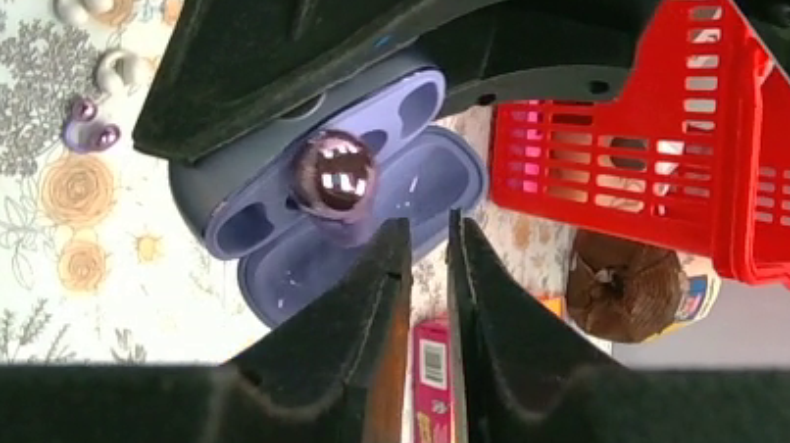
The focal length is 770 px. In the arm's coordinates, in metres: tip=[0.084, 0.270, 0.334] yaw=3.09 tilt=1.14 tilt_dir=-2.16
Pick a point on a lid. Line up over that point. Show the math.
Lid: pixel (432, 177)
Spot straight below the gripper: (317, 220)
Offset right in the image ≈ 0.025 m
Offset up in the image ≈ 0.009 m
Image right, in the arm's axes = (cos(yaw), sin(yaw)) = (cos(3.09), sin(3.09)) = (-0.999, 0.052)
Image up, in the arm's axes = (-sin(yaw), cos(yaw)) = (-0.052, -0.999)
Move = offset right × image right + offset up × image up = 0.025 × (-0.999, 0.052) + 0.009 × (-0.052, -0.999) = (-0.025, -0.008) m
New position = tip + move = (0.084, 0.270) + (-0.025, -0.008) = (0.059, 0.262) m
Distance to move = √((-0.025)² + (-0.008)²) = 0.026 m
Lined up to begin with (within 0.02 m)? 0.026 ≥ 0.02, so no
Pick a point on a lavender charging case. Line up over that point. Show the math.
Lavender charging case: pixel (232, 196)
Spot straight below the gripper: (317, 220)
Offset right in the image ≈ -0.025 m
Offset up in the image ≈ 0.007 m
Image right, in the arm's axes = (cos(yaw), sin(yaw)) = (cos(3.09), sin(3.09)) = (-0.999, 0.052)
Image up, in the arm's axes = (-sin(yaw), cos(yaw)) = (-0.052, -0.999)
Move = offset right × image right + offset up × image up = -0.025 × (-0.999, 0.052) + 0.007 × (-0.052, -0.999) = (0.025, -0.008) m
New position = tip + move = (0.084, 0.270) + (0.025, -0.008) = (0.109, 0.262) m
Distance to move = √(0.025² + (-0.008)²) = 0.026 m
Lined up to begin with (within 0.02 m)? 0.026 ≥ 0.02, so no
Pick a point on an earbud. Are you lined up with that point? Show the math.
Earbud: pixel (79, 0)
Spot straight below the gripper: (317, 220)
Offset right in the image ≈ 0.063 m, ignoring height (the point only appears left of the landing spot because of the viewpoint)
Offset up in the image ≈ 0.096 m
Image right, in the arm's axes = (cos(yaw), sin(yaw)) = (cos(3.09), sin(3.09)) = (-0.999, 0.052)
Image up, in the arm's axes = (-sin(yaw), cos(yaw)) = (-0.052, -0.999)
Move = offset right × image right + offset up × image up = 0.063 × (-0.999, 0.052) + 0.096 × (-0.052, -0.999) = (-0.068, -0.093) m
New position = tip + move = (0.084, 0.270) + (-0.068, -0.093) = (0.016, 0.177) m
Distance to move = √((-0.068)² + (-0.093)²) = 0.115 m
Lined up (within 0.02 m)? 0.115 ≥ 0.02, so no
